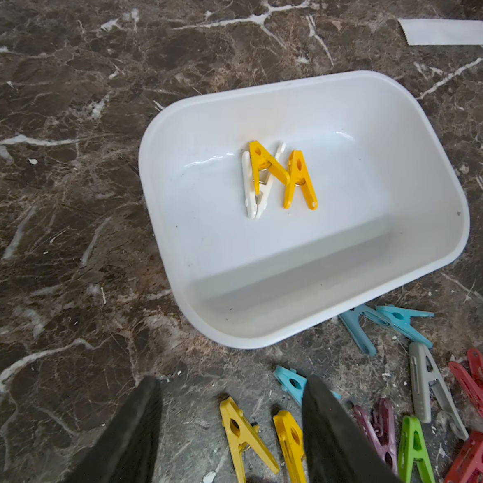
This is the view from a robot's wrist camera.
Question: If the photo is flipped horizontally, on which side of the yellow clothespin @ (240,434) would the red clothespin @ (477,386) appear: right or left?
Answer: left

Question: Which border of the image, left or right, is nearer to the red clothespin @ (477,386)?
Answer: right

